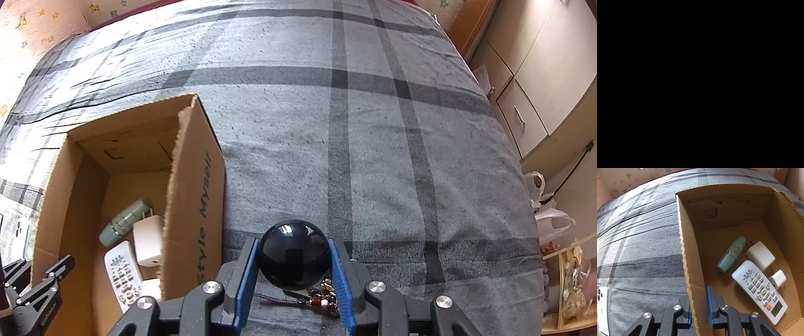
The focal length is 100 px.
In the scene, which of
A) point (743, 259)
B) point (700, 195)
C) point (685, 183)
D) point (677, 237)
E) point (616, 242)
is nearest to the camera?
point (700, 195)

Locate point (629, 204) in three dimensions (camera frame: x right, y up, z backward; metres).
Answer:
(-0.462, 0.330, -0.473)

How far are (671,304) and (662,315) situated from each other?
0.105 m

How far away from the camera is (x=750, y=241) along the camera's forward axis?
0.685 feet

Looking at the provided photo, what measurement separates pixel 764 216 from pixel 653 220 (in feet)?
1.151

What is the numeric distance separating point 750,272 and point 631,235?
37.5 cm

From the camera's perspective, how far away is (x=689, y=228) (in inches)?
5.08

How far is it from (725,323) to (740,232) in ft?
0.688

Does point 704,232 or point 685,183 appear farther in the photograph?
point 685,183

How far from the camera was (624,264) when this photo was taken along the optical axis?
0.228 meters

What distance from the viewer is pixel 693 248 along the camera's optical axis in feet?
0.387

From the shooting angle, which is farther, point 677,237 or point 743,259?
point 677,237

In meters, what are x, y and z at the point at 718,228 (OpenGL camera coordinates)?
(0.044, 0.060, -0.237)

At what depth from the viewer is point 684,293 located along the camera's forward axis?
0.170 meters

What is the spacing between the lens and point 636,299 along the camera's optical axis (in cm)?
16.9

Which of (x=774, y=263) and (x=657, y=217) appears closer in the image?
(x=774, y=263)

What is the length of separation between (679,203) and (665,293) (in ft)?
0.529

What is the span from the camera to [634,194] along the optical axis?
0.546 m

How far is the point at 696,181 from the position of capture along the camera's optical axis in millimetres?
447

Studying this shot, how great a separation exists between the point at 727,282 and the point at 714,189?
173mm

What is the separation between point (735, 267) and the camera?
0.182 metres

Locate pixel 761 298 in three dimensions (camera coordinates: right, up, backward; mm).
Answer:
(101, -73, -127)

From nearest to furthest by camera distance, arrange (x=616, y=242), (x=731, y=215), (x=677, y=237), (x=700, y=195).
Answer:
(x=700, y=195) < (x=731, y=215) < (x=677, y=237) < (x=616, y=242)
